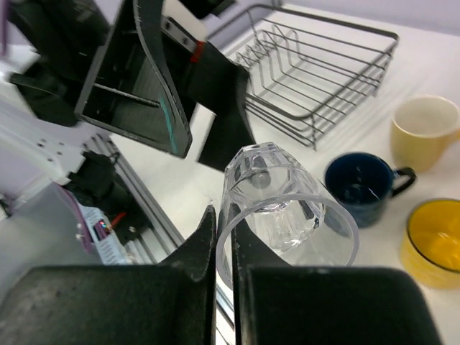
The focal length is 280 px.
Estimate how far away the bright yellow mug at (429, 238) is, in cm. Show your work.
Real size ≈ 10.9 cm
Endpoints: (429, 200), (429, 287)
Size in pixels = 287 − 200 = 87 px
Distance from the camera = focal length × real size / size in pixels = 280 × 10.9 / 87 = 35.1 cm
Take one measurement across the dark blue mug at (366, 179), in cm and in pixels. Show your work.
Real size ≈ 8.8 cm
Endpoints: (341, 156), (388, 200)
Size in pixels = √((388 − 341)² + (200 − 156)²) = 64 px
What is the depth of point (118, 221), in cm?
57.8
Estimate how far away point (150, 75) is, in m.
0.17
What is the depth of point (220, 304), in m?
0.08
